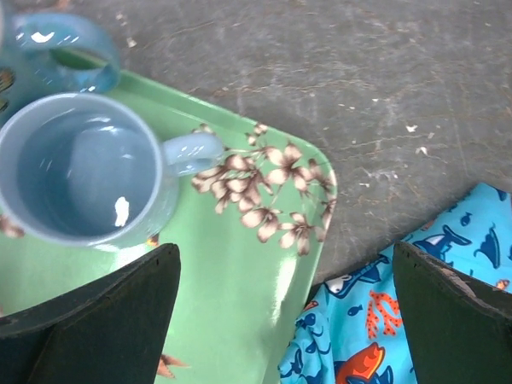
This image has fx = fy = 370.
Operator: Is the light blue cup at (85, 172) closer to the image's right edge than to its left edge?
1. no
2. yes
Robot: 1. no
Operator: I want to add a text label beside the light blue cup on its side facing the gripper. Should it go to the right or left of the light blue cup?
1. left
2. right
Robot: 2. right
